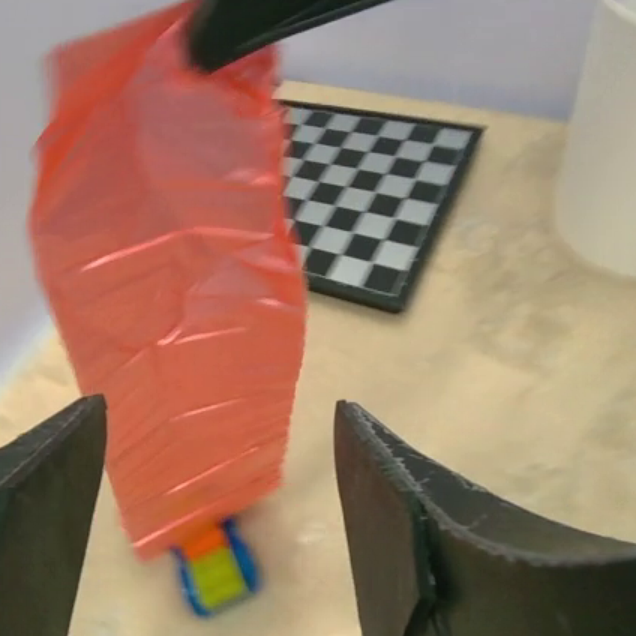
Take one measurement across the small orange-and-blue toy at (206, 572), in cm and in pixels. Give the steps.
Real size ≈ 5.4 cm
Edges: (182, 585), (249, 552)
Size in pixels = √((249 − 182)² + (585 − 552)²) = 75 px
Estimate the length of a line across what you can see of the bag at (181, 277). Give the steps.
Real size ≈ 10.2 cm
Edges: (46, 294), (298, 263)
Size in pixels = √((298 − 46)² + (294 − 263)²) = 254 px
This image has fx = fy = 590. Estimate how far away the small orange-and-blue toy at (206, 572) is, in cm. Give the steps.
Distance = focal length × real size ÷ size in pixels = 590 × 5.4 ÷ 75 = 42.5 cm
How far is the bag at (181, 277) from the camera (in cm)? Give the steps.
Distance = focal length × real size ÷ size in pixels = 590 × 10.2 ÷ 254 = 23.7 cm
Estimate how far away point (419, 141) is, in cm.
73.2
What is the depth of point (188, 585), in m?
0.423
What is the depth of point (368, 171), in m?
0.710
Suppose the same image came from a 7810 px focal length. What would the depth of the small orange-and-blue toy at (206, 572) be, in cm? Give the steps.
Distance = focal length × real size ÷ size in pixels = 7810 × 5.4 ÷ 75 = 562.3 cm
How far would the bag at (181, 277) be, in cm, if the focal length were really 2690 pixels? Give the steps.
Distance = focal length × real size ÷ size in pixels = 2690 × 10.2 ÷ 254 = 108.0 cm
